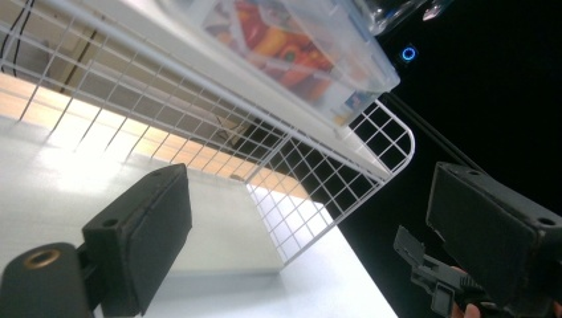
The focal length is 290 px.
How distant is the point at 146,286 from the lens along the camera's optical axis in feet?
0.23

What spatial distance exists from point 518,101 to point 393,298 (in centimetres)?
90.0

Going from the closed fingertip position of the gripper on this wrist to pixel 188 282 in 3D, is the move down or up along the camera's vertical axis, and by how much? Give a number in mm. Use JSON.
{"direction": "down", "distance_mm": 113}

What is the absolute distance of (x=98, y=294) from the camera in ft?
0.20

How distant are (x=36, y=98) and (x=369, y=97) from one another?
32.7 cm

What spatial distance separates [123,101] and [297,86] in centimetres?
153.9

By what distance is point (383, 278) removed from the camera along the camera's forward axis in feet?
3.93

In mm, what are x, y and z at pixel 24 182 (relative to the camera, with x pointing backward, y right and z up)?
(-224, -202, -18)

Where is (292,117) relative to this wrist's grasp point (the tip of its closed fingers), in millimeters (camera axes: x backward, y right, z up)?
(-79, -2, 35)

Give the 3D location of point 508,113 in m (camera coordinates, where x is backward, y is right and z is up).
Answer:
(-1.070, 0.851, 0.173)

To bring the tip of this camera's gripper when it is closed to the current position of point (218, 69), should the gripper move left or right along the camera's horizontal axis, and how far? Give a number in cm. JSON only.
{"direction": "left", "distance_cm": 4.1}

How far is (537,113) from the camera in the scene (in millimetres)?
1023

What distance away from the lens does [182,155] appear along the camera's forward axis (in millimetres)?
400

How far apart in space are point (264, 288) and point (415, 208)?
999 mm

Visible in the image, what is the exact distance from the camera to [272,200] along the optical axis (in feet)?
1.70

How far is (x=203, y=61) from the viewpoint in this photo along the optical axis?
0.453 ft

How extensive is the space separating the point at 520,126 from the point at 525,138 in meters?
0.05

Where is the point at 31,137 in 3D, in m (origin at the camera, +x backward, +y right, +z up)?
(-0.256, -0.224, 0.020)

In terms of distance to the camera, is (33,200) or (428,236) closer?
(33,200)

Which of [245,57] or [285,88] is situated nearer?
[245,57]

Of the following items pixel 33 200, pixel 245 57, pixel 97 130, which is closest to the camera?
pixel 245 57

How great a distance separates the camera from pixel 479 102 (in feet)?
3.71

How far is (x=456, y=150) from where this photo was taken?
1.12 metres

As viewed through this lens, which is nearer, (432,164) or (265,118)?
(265,118)

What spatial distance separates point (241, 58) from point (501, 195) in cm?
13.5

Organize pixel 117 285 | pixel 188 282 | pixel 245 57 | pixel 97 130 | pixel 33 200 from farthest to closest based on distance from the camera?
1. pixel 97 130
2. pixel 188 282
3. pixel 33 200
4. pixel 245 57
5. pixel 117 285

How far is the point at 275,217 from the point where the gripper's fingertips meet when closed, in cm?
38.1
